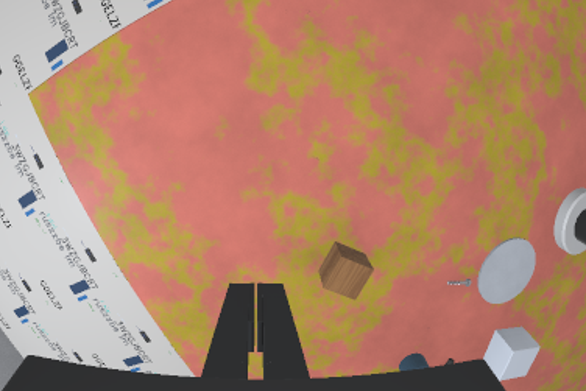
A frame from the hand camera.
remaining stroke from the jaw tips to the block near (345,270) (millimeters): 209
closest to end effector among the spot at pixel (474,215) and the coaster near (507,270): spot at pixel (474,215)
the cap near (413,362) lateral offset from jaws (millimeters; positive means right): 201
